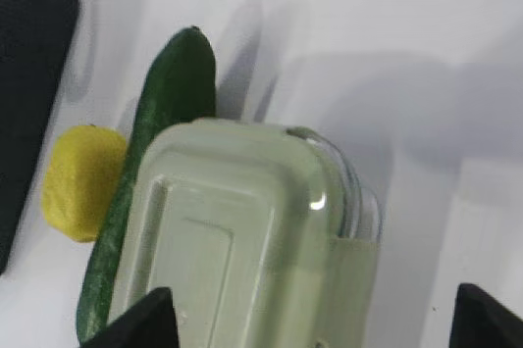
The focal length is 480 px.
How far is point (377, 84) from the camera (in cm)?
19.8
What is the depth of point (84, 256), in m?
0.324
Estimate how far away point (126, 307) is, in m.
0.190
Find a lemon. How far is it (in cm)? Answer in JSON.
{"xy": [83, 172], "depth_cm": 26.9}
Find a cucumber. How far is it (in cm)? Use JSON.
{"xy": [180, 85], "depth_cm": 22.8}
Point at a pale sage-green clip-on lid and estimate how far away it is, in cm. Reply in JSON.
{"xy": [242, 210], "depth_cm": 15.5}
